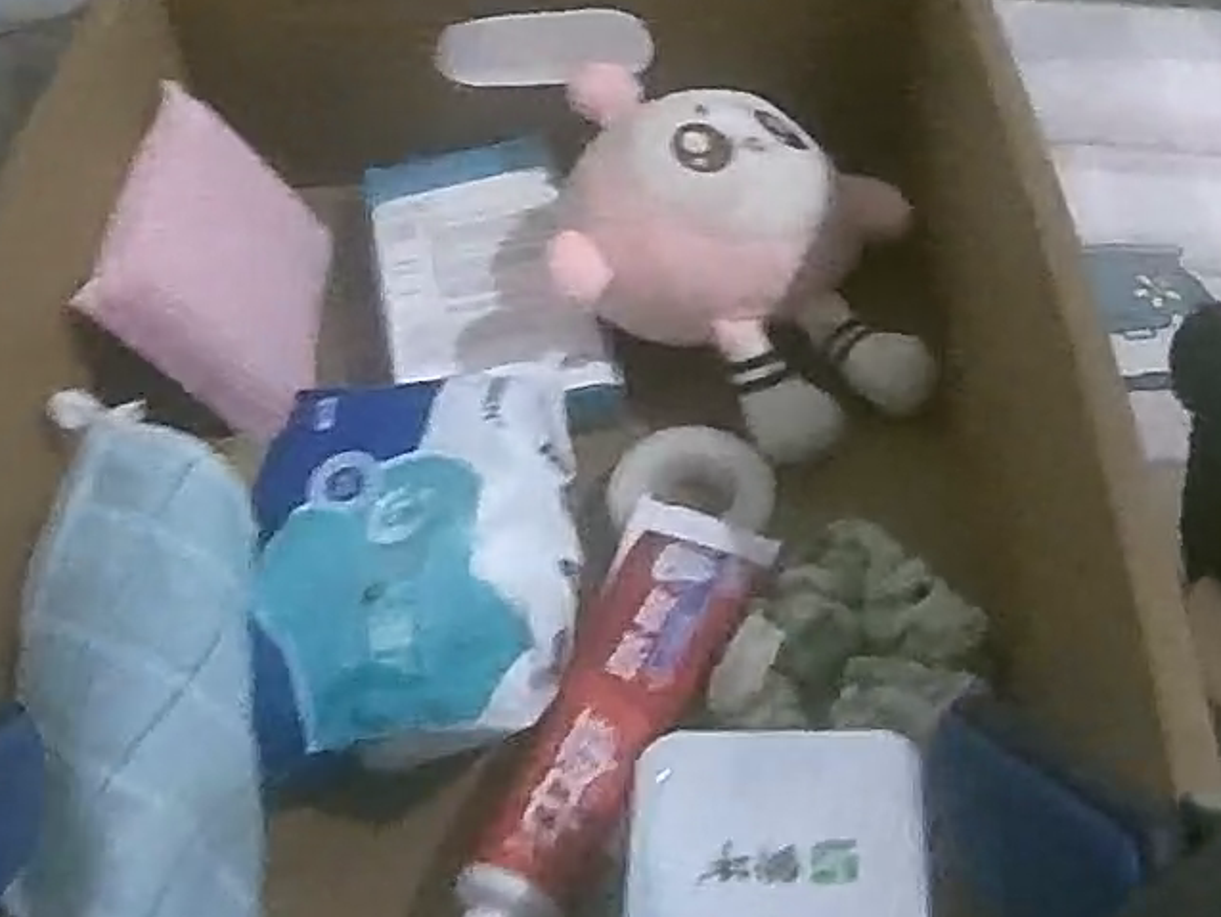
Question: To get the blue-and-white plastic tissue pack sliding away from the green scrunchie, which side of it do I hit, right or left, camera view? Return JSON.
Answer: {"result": "right"}

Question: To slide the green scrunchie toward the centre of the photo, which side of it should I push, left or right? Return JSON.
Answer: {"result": "right"}

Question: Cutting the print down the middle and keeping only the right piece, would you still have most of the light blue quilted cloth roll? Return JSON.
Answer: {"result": "no"}

